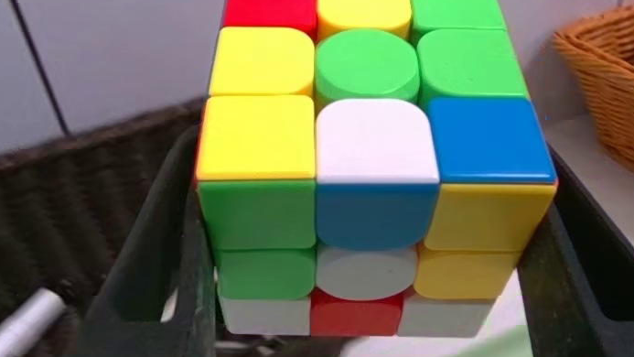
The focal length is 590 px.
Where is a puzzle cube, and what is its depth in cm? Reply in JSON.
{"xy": [367, 137], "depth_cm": 9.4}
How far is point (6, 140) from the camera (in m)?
0.335
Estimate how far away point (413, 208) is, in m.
0.094
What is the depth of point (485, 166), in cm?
9.1
